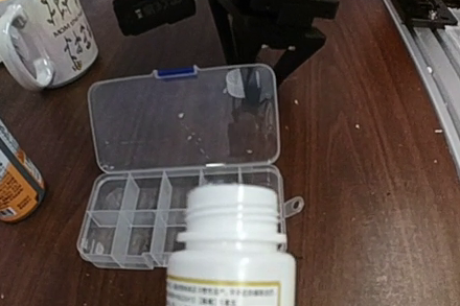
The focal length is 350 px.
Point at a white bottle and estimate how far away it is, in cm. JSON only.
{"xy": [230, 304], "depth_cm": 7.2}
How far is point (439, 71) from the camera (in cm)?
28.9
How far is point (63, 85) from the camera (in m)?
0.35
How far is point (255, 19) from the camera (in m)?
0.21
